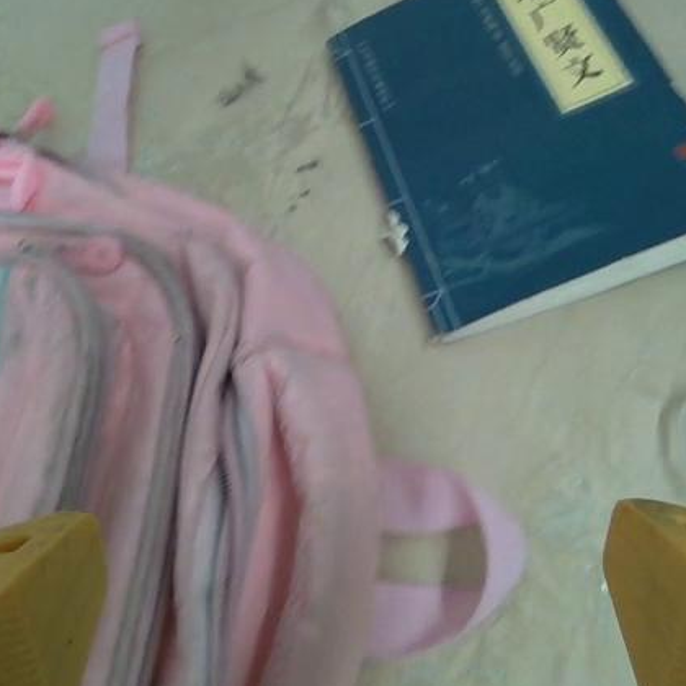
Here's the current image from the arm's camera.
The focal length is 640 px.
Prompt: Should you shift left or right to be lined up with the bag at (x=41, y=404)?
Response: Left

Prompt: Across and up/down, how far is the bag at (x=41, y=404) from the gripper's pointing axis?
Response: Left: 0.100 metres and down: 0.049 metres

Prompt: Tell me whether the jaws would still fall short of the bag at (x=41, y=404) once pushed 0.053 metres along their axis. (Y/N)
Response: Y

